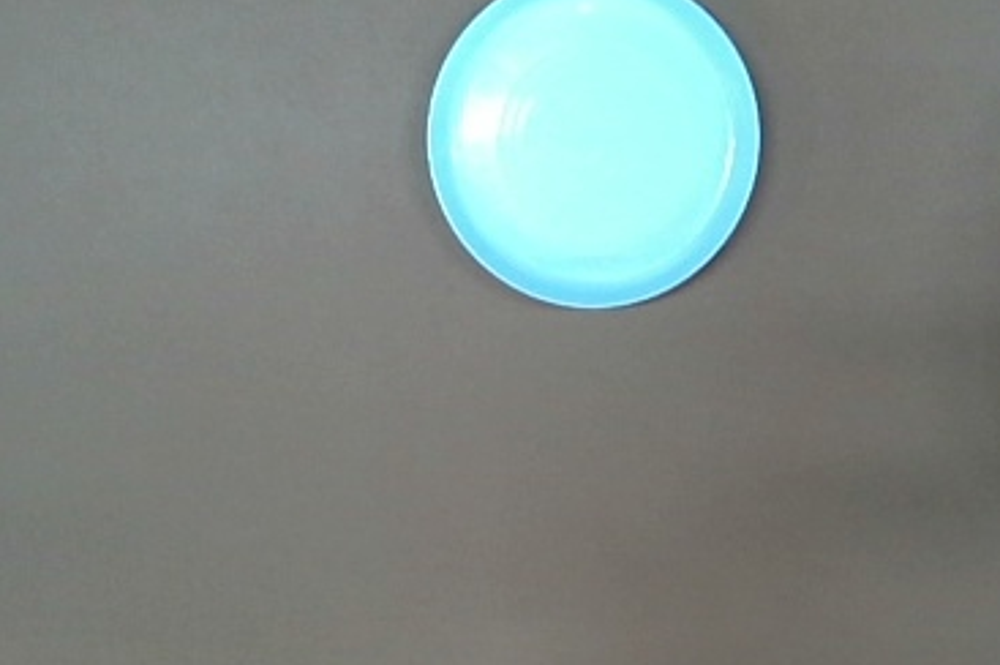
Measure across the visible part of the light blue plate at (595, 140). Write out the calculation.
Real span ~ 18.5 cm
Edges: (429, 137), (758, 137)
Apparent span = 758 - 429 = 329 px
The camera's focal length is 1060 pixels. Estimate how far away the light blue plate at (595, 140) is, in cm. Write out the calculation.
Depth = focal length * real span / apparent span = 1060 * 18.5 / 329 = 59.6 cm
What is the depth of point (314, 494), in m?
0.651
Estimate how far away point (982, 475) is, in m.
0.638
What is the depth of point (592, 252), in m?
0.612
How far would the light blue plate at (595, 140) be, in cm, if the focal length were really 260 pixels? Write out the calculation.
Depth = focal length * real span / apparent span = 260 * 18.5 / 329 = 14.6 cm
